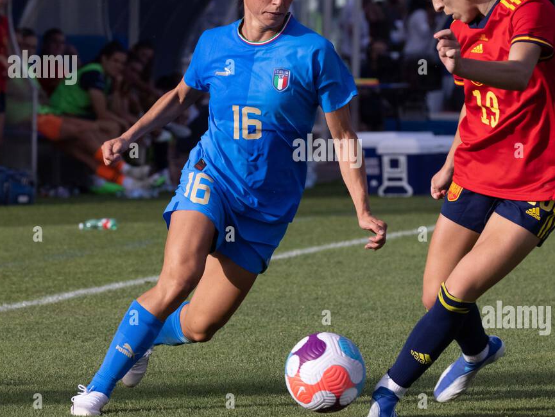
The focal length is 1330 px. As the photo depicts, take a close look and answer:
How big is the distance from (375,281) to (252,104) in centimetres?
368

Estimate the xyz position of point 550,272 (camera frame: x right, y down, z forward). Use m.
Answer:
(1.87, 0.44, 9.04)

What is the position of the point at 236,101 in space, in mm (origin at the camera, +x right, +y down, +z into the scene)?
(-162, -423, 5241)

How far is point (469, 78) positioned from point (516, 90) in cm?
41

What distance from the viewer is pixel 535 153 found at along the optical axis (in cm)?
503

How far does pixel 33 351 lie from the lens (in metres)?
6.57

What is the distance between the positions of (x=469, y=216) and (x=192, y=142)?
10549mm

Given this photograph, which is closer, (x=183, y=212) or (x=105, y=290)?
(x=183, y=212)

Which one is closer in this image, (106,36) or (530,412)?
(530,412)

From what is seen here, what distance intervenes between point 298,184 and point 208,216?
1.51ft

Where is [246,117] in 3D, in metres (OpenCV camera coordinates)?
(-0.12, -0.36, 5.22)

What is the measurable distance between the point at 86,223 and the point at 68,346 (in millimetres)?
4827

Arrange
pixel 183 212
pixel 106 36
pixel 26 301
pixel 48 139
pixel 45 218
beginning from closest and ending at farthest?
pixel 183 212 → pixel 26 301 → pixel 45 218 → pixel 48 139 → pixel 106 36

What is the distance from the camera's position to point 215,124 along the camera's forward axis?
5316mm

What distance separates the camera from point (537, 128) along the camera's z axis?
5004 mm

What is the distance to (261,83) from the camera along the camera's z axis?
5.20m

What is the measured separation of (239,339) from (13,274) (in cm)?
267

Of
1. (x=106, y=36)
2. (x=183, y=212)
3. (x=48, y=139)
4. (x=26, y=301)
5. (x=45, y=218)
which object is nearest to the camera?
(x=183, y=212)

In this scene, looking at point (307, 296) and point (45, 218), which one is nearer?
point (307, 296)

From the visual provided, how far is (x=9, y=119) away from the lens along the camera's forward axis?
1413 centimetres

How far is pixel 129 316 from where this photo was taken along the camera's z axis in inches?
206

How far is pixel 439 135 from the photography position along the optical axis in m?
16.5

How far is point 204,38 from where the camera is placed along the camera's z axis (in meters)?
5.42
